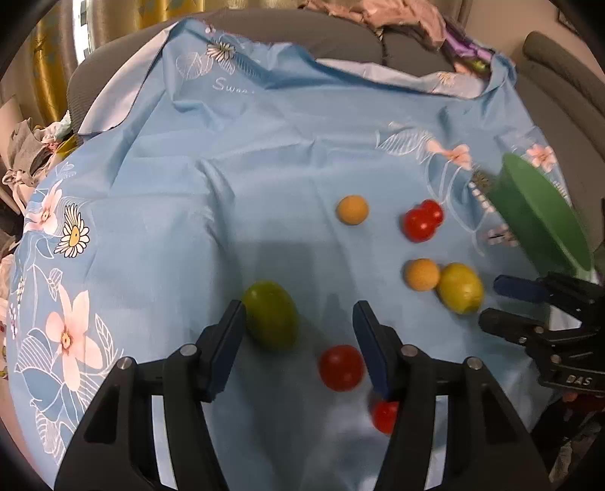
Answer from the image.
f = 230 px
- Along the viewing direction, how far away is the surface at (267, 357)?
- About 13.2 centimetres from the camera.
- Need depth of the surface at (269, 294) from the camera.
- It's roughly 13.1 centimetres from the lens.
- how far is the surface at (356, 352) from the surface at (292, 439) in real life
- 6.8 centimetres
